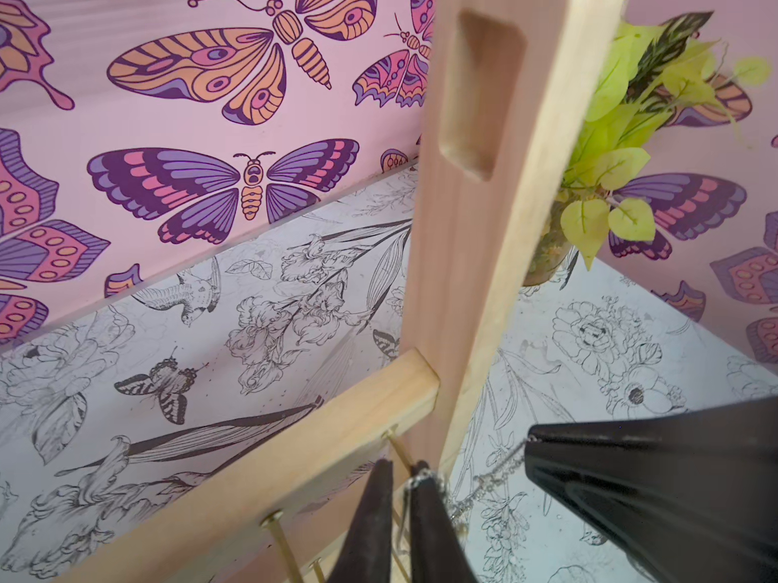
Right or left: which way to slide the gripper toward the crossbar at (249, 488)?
left

